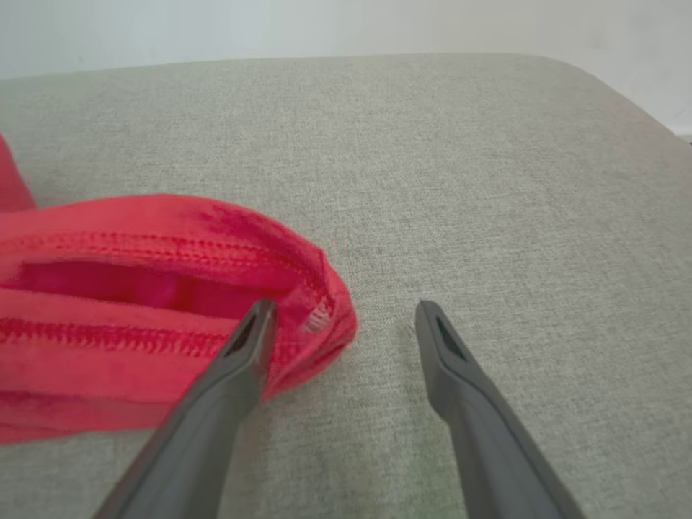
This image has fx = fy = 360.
- the surface at [500, 96] farther than the surface at [280, 413] by: 0.158 m.
- Euclidean the surface at [636, 298]–the surface at [497, 55]: 0.280 m.
- the surface at [108, 50] z distance from camera: 0.522 m.
- the surface at [447, 312] depth (from camera): 0.134 m.
- the surface at [545, 228] distance from lens: 0.168 m.
